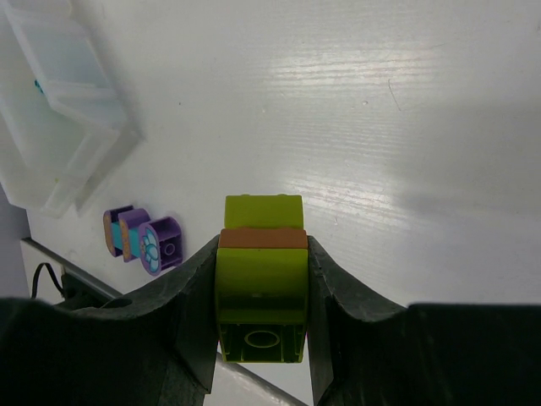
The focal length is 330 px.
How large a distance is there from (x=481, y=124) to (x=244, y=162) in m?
0.185

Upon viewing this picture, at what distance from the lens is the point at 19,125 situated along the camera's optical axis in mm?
404

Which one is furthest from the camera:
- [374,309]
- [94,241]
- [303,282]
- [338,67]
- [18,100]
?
[94,241]

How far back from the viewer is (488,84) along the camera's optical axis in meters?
0.185

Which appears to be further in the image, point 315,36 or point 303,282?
point 315,36

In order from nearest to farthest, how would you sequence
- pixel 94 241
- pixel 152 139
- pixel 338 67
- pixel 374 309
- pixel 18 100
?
pixel 374 309 < pixel 338 67 < pixel 152 139 < pixel 18 100 < pixel 94 241

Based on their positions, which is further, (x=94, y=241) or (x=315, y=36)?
(x=94, y=241)

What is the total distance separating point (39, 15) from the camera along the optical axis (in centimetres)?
36.3

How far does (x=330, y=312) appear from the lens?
6.9 cm

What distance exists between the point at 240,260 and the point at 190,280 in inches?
1.00

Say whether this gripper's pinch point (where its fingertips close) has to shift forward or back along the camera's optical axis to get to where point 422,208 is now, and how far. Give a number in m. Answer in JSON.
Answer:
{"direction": "forward", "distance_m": 0.072}

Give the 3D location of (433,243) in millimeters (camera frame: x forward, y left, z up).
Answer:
(222, -105, -28)

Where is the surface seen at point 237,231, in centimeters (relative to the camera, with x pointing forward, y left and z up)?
(12.6, 1.5, -1.1)

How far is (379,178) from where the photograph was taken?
23.3cm

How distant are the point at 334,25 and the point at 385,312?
0.216 metres

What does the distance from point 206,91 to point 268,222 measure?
0.720 feet

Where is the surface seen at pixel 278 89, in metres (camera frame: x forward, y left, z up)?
(0.265, -0.001, 0.090)

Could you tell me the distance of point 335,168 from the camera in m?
0.252

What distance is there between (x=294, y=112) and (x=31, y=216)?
649mm

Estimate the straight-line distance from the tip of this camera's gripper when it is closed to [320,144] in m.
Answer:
0.128

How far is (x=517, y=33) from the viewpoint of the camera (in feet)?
0.570

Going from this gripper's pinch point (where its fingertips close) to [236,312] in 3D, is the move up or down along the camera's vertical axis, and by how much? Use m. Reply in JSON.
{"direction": "down", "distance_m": 0.020}

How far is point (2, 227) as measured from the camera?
26.67 inches

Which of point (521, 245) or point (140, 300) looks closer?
point (140, 300)

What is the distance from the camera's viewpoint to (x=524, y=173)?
0.185 meters

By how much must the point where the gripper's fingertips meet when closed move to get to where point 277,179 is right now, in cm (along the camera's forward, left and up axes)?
(13.6, -0.6, 3.7)

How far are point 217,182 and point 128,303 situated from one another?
0.258 metres
